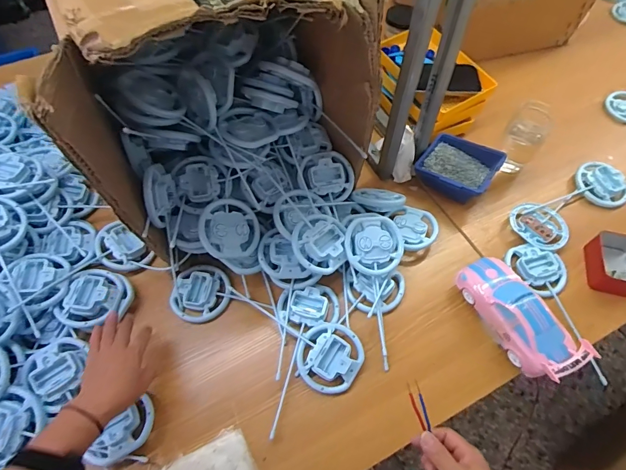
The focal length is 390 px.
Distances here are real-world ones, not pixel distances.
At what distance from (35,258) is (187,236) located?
25.1cm

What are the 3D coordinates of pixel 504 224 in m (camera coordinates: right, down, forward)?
(0.367, -0.021, 0.744)

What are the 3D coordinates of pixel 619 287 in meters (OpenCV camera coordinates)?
(0.506, 0.087, 0.640)

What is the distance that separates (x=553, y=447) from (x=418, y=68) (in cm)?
119.4

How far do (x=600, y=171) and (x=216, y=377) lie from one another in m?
0.80

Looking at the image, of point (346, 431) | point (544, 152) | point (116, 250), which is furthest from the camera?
point (544, 152)

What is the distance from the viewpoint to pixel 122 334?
0.56 m

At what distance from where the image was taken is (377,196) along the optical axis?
737mm

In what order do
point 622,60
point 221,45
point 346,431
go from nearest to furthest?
1. point 346,431
2. point 221,45
3. point 622,60

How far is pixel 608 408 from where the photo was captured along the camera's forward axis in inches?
45.44

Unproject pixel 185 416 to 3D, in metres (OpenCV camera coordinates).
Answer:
(-0.195, 0.277, 0.594)

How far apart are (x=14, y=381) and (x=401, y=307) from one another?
2.021 ft

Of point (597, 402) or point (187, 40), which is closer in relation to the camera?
point (187, 40)

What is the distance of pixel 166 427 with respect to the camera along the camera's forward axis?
586 millimetres

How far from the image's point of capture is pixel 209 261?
0.72 meters

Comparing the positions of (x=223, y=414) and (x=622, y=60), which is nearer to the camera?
(x=223, y=414)

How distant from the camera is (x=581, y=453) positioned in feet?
3.72

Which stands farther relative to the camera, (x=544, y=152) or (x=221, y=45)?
(x=544, y=152)

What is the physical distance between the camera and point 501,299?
585mm

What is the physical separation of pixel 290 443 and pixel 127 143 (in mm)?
533

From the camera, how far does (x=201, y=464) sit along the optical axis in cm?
55.8

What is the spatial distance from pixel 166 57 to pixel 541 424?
1.40 m

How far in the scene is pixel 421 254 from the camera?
2.379 feet
